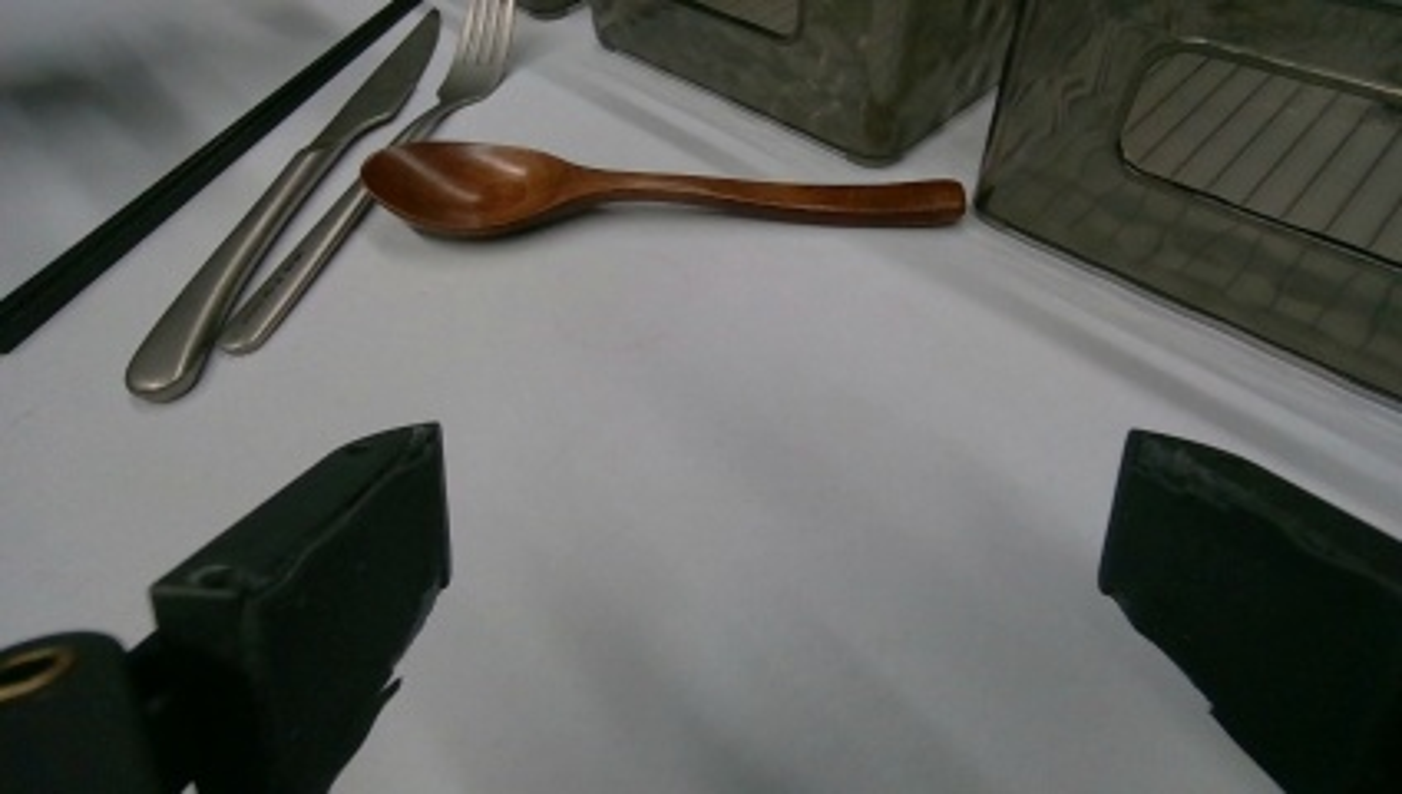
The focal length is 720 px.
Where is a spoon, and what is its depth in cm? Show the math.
Position in the image: (464, 190)
Opposite edges: (368, 190), (960, 190)
Size in the image = 960 - 368 = 592 px
True size ~ 17.6 cm
Distance from the camera = focal length * true size / size in the image = 720 * 17.6 / 592 = 21.4 cm
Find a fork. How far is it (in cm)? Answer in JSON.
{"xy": [484, 41], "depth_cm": 30.3}
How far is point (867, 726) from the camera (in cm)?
12.7
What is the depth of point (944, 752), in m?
0.123
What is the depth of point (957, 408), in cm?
16.8
